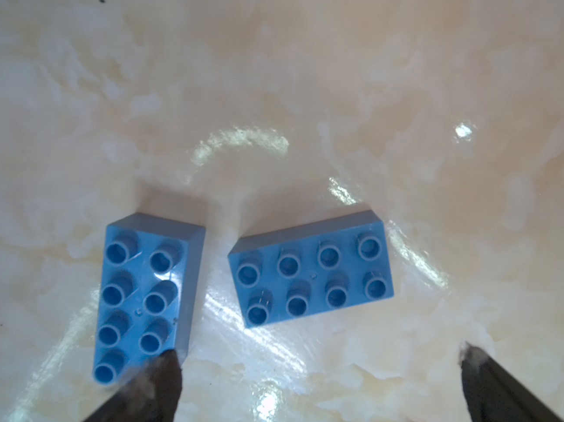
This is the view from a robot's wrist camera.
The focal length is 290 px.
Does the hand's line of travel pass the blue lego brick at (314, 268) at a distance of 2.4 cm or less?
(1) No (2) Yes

(2) Yes

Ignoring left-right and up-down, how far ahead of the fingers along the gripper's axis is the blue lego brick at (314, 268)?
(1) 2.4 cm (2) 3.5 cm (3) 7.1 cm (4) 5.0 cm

(2) 3.5 cm

